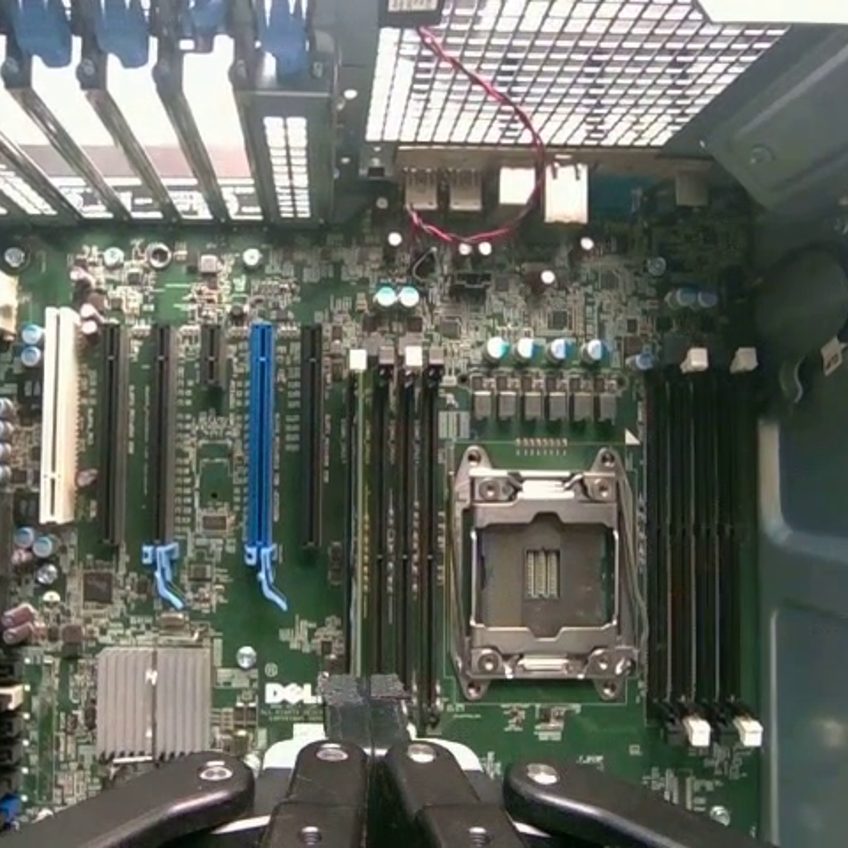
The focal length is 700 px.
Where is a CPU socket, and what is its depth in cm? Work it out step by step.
Pixel: (543, 575)
Opposite edges: (543, 470), (543, 679)
Span in the image = 679 - 470 = 209 px
True span ≈ 8.5 cm
Distance = focal length · true span / span in the image = 700 · 8.5 / 209 = 28.5 cm
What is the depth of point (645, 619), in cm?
28.6
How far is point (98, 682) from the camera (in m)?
0.280
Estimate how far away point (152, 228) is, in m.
0.296
